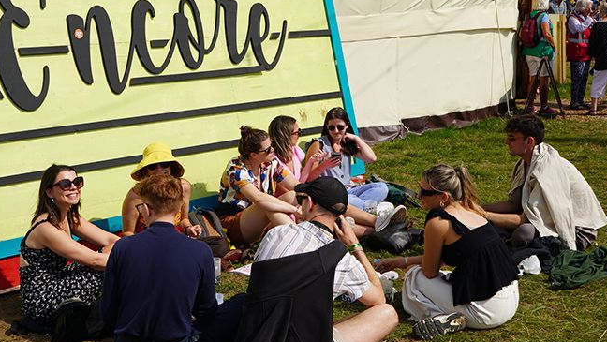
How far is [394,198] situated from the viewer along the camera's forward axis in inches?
307

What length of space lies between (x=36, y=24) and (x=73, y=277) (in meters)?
1.99

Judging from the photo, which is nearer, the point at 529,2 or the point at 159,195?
the point at 159,195

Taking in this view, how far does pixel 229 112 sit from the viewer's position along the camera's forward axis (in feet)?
23.3

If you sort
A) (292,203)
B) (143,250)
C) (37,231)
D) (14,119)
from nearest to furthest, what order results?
(143,250), (37,231), (14,119), (292,203)

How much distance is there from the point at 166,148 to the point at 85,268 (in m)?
1.20

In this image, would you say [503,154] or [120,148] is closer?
[120,148]

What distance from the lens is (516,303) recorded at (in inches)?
197

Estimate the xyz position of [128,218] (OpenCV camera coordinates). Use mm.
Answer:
(-1212, 332, 5562)

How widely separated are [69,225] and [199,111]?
2055 mm

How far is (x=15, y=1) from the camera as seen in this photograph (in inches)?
221

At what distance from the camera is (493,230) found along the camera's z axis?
477 cm

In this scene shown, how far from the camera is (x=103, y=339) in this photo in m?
4.82

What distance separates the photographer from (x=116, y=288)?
3.92 metres

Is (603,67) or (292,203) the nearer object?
(292,203)

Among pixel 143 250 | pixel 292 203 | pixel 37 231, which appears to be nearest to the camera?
pixel 143 250

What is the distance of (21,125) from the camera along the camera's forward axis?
18.4ft

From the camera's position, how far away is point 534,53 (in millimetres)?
13186

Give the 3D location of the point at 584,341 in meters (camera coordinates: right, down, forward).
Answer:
(1.61, 0.98, 4.80)

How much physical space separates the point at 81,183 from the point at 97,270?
0.55 m

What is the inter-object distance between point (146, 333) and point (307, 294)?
0.79 m

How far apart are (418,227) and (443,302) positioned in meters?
2.27

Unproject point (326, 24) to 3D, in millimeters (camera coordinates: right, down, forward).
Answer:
(229, -1458, 8041)
